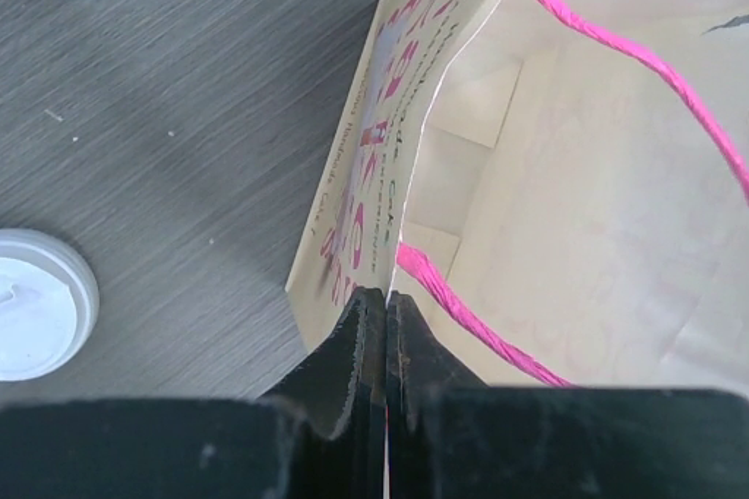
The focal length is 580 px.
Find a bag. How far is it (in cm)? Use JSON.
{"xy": [503, 145], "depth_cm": 28.4}
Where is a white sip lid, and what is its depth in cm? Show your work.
Location: (12, 297)
Opposite edges: (13, 230), (13, 379)
Span in pixels = 379 − 230 = 149 px
Physical span ≈ 8.9 cm
Depth = focal length × physical span ÷ span in pixels = 580 × 8.9 ÷ 149 = 34.6 cm
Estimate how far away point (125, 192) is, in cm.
36.0
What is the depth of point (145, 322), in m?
0.374
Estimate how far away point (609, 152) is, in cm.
28.0
